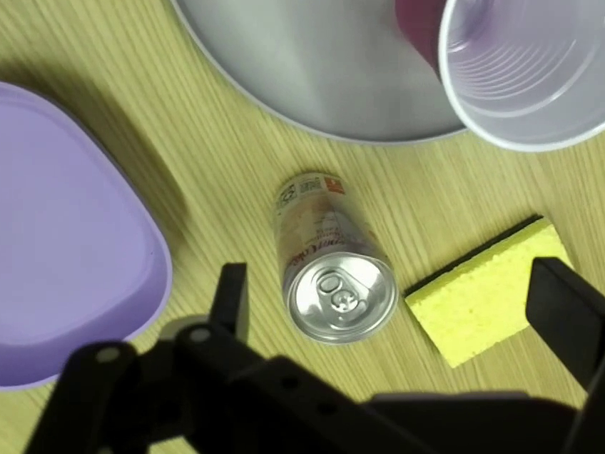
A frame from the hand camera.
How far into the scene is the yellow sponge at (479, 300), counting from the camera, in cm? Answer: Looks like 36.8 cm.
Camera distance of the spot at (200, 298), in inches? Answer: About 14.3 in from the camera.
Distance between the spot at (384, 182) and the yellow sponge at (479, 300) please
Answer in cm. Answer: About 11.0 cm.
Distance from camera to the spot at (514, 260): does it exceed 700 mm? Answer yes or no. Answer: no
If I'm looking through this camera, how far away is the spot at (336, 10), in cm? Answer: That's 29.0 cm.
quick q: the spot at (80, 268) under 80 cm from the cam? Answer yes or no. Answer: yes
